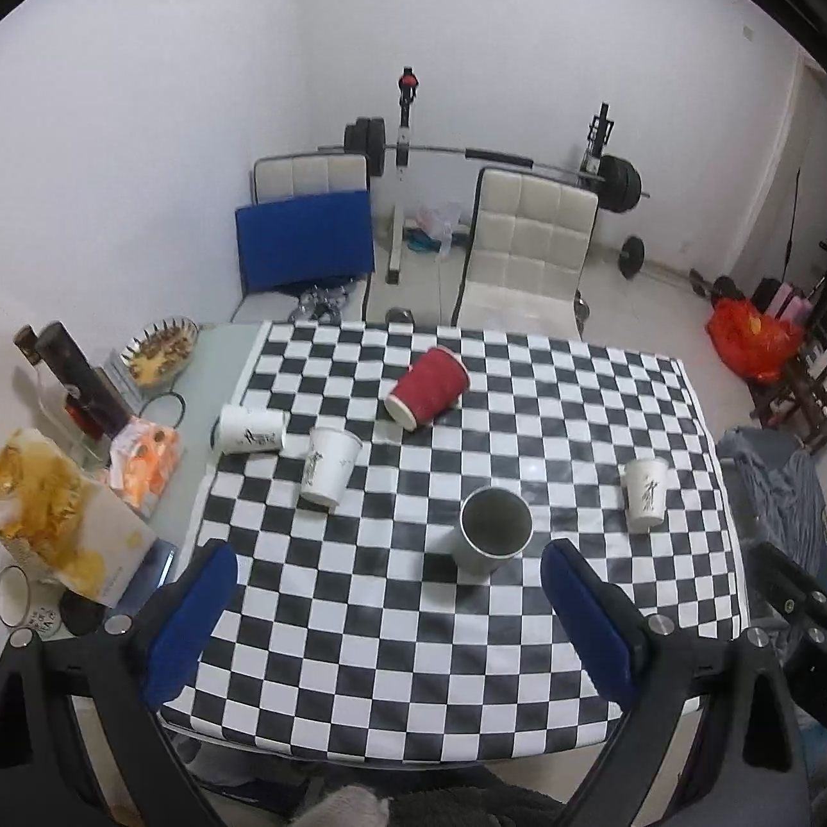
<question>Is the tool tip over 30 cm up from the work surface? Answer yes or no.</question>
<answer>yes</answer>
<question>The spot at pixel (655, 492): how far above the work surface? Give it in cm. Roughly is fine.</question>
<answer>approximately 6 cm</answer>
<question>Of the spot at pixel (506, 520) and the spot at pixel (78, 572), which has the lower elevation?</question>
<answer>the spot at pixel (506, 520)</answer>
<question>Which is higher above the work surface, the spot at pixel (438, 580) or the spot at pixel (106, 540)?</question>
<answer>the spot at pixel (106, 540)</answer>
